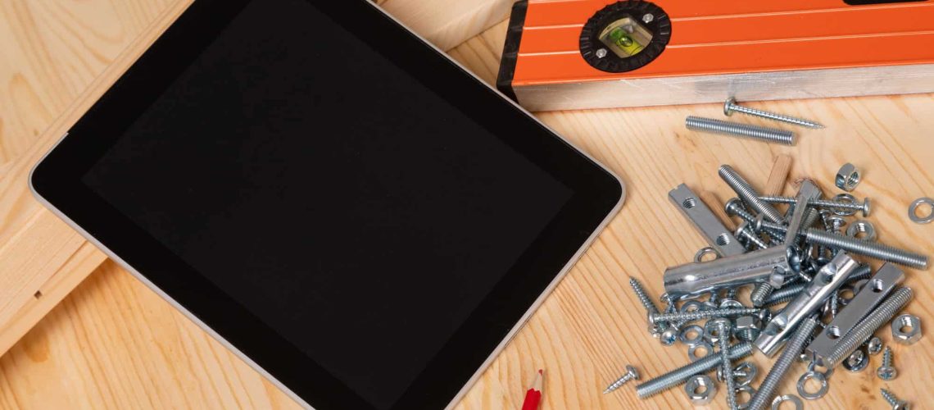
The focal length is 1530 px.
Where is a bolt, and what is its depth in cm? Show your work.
Position in the image: (701, 315)
Opposite edges: (648, 318), (761, 309)
Span in the image = √((761 − 648)² + (318 − 309)²) = 113 px
Actual span ≈ 5.8 cm
Distance from the camera = focal length × actual span ÷ span in the image = 1530 × 5.8 ÷ 113 = 78.5 cm
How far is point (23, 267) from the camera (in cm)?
85.1
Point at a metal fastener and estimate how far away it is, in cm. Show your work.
Position in the image: (741, 129)
Opposite edges: (685, 121), (794, 138)
Span in the image = √((794 − 685)² + (138 − 121)²) = 110 px
Actual span ≈ 5.9 cm
Distance from the camera = focal length × actual span ÷ span in the image = 1530 × 5.9 ÷ 110 = 82.1 cm
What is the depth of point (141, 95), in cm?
82.2
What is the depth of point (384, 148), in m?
0.817
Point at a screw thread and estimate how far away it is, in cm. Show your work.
Position in the image: (867, 248)
Opposite edges: (804, 234), (927, 262)
Span in the image = √((927 − 804)² + (262 − 234)²) = 126 px
Actual span ≈ 6.3 cm
Distance from the camera = focal length × actual span ÷ span in the image = 1530 × 6.3 ÷ 126 = 76.5 cm
